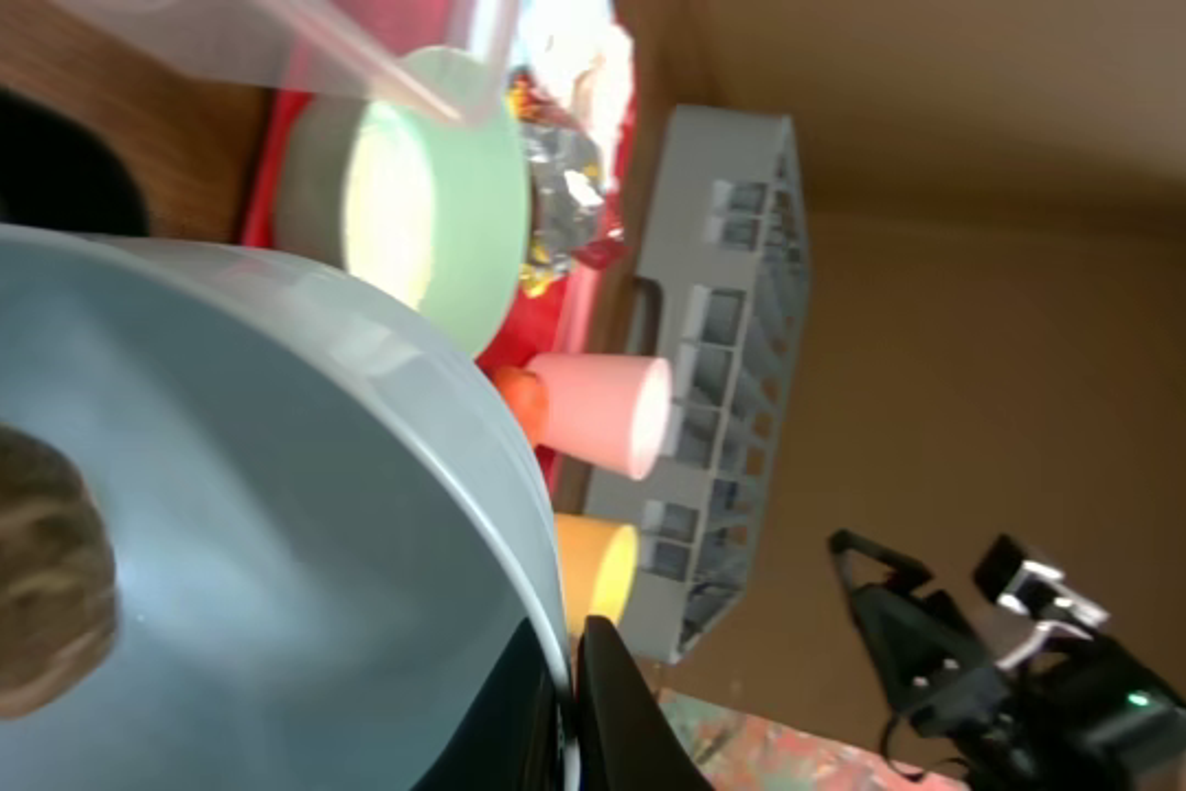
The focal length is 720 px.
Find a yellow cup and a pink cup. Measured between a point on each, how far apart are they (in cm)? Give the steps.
Yellow cup: at (598, 541), depth ~ 41.5 cm
Pink cup: at (607, 387), depth ~ 41.3 cm
Gap across the image ~ 8.9 cm
Depth gap = 41.5 - 41.3 = 0.2 cm
Total distance = sqrt(gap across the image**2 + depth gap**2) = sqrt(8.9**2 + 0.2**2) = 8.9 cm
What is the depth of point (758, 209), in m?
0.598
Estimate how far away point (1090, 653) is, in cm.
45.0
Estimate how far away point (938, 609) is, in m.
0.445
